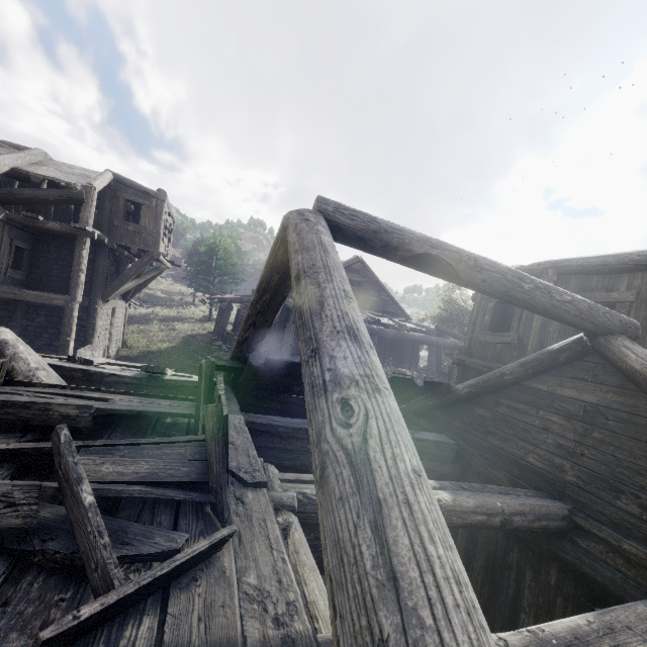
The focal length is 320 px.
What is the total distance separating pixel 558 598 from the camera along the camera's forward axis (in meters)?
4.54

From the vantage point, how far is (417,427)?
7.87 m

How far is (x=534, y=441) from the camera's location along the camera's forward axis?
17.4 feet

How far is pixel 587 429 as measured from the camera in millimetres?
4664

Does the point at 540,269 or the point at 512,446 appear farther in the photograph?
the point at 540,269

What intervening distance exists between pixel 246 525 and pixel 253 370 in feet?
10.9

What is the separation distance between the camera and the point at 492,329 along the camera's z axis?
9.78 meters

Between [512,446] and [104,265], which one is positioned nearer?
[512,446]

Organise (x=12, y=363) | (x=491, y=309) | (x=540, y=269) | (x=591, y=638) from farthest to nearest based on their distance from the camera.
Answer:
(x=491, y=309) → (x=540, y=269) → (x=12, y=363) → (x=591, y=638)

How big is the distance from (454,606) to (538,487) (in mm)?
5512

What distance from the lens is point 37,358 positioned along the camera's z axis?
5.22 meters

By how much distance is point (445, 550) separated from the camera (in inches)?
37.2

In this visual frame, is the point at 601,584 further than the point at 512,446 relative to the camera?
No

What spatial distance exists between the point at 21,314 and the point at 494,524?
58.6 feet

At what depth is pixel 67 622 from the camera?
4.36 feet

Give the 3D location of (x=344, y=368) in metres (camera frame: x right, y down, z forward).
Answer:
(0.10, 0.21, 1.52)

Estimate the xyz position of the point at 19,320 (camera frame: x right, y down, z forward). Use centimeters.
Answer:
(-1274, -11, 1357)

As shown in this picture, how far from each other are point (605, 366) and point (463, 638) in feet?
17.7

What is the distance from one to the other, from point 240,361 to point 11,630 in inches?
188

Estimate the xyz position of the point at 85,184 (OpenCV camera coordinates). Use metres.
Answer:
(-9.10, -5.31, 12.36)

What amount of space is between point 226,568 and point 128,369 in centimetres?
720

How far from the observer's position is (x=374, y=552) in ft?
3.06

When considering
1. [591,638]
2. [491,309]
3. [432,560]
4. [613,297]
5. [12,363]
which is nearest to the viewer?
[432,560]
